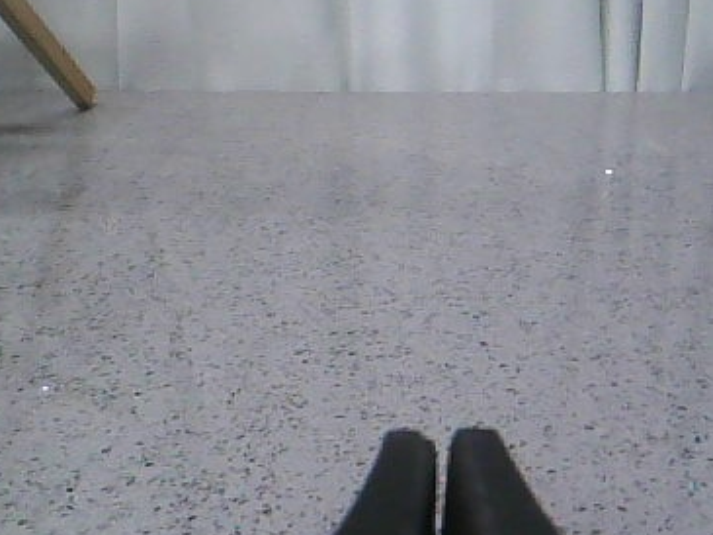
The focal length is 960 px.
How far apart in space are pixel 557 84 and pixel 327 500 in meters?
0.519

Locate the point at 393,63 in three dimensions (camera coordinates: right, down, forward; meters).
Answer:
(0.029, -0.158, 0.740)

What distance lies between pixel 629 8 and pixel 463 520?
26.44 inches

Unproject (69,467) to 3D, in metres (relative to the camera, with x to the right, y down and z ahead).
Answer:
(-0.084, 0.059, 0.299)

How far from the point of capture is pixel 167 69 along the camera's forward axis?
29.74 inches

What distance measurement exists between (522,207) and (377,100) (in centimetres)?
25.6

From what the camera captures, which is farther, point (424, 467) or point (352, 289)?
point (352, 289)

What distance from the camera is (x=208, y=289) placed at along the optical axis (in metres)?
0.412

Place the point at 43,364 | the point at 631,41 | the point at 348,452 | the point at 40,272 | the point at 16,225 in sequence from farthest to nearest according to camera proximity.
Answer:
the point at 631,41, the point at 16,225, the point at 40,272, the point at 43,364, the point at 348,452

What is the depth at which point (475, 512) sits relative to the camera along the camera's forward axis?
0.301 ft

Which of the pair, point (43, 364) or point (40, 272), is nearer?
point (43, 364)

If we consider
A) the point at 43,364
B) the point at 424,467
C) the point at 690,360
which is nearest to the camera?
the point at 424,467

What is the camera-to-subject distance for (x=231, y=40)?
74.1 centimetres

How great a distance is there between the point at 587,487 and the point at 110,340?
0.189 m

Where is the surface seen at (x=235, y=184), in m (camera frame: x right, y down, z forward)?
(-0.067, -0.046, 0.544)

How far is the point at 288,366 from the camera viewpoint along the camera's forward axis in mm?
349

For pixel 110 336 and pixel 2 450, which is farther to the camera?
pixel 110 336

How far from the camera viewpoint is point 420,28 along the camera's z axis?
725 mm

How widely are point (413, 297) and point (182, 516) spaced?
0.153 m

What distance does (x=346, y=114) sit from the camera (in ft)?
2.240

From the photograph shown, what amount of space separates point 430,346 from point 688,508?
0.119 m

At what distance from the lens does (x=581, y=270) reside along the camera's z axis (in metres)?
0.413

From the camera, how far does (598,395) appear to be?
0.319 meters
